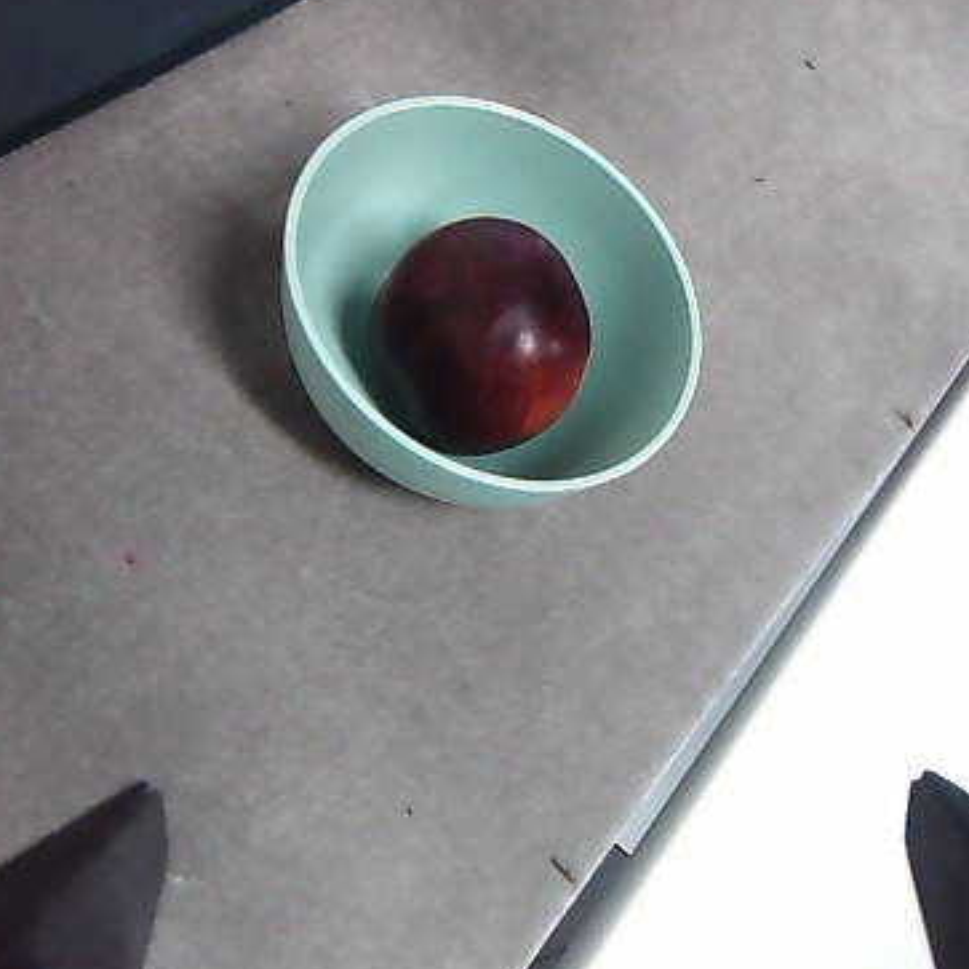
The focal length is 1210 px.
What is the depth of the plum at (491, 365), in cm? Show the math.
Actual size ≈ 6.2 cm
Edge pixels: (453, 222), (513, 443)
Apparent size = √((513 − 453)² + (443 − 222)²) = 229 px
Depth = focal length × actual size / apparent size = 1210 × 6.2 / 229 = 32.8 cm
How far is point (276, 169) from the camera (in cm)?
37.7
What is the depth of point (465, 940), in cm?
31.3
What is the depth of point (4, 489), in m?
0.307
